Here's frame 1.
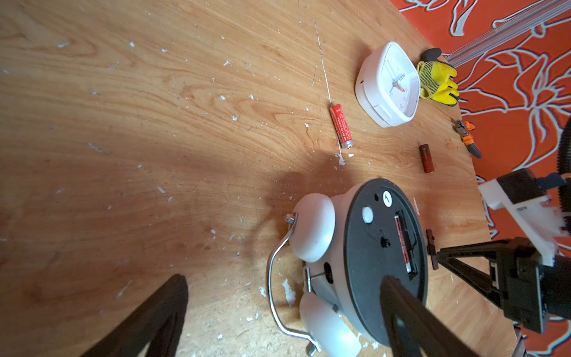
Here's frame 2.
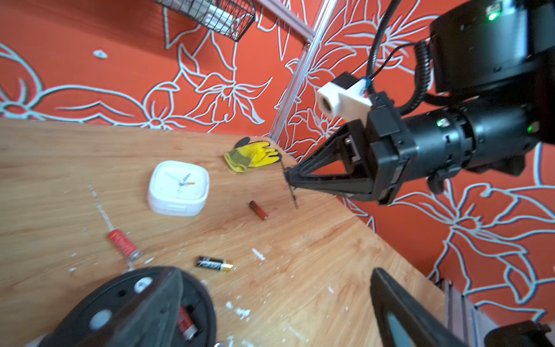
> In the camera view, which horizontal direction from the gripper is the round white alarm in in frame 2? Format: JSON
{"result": "left"}
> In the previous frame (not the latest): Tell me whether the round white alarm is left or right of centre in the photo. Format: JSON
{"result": "right"}
